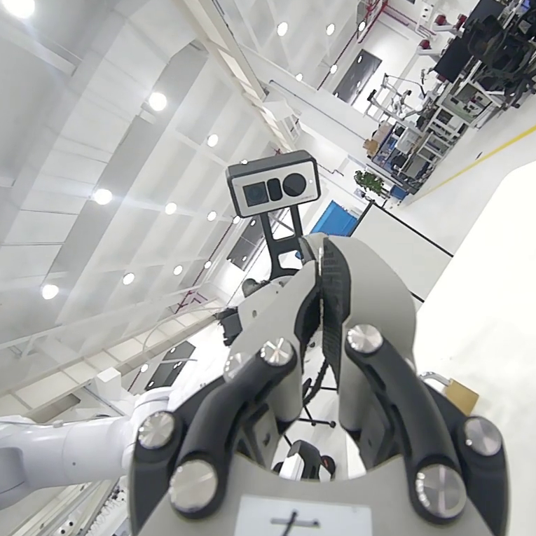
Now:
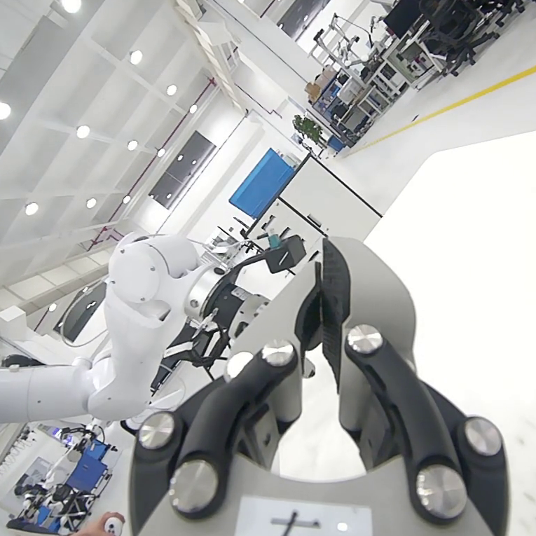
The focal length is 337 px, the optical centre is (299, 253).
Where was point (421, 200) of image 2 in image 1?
[506, 223]
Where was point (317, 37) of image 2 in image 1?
[370, 97]
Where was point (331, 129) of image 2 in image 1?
[392, 179]
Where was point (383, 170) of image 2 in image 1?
[452, 212]
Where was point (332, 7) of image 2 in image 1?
[382, 69]
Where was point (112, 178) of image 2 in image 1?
[195, 246]
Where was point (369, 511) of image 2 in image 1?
on the gripper
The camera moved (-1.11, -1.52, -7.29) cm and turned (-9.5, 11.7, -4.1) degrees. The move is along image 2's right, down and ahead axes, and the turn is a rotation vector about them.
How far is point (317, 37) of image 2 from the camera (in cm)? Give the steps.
Match in image 1: (370, 97)
Lens distortion: small
With the camera's turn undone = (370, 97) rotated by (9.5, -11.7, 4.1) degrees = (317, 32)
Parallax in y = 32 - 37 = -5 px, too small to triangulate
Depth ≈ 567.8 cm
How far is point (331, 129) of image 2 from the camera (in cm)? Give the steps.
Match in image 1: (392, 179)
Lens distortion: small
With the camera's turn undone = (392, 179) rotated by (9.5, -11.7, 4.1) degrees = (331, 126)
Parallax in y = 126 - 129 = -3 px, too small to triangulate
Depth ≈ 591.4 cm
